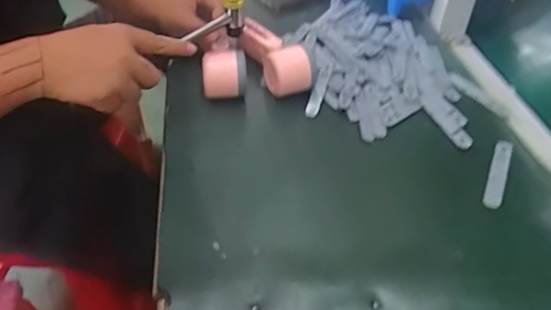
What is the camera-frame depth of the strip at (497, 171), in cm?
50.1
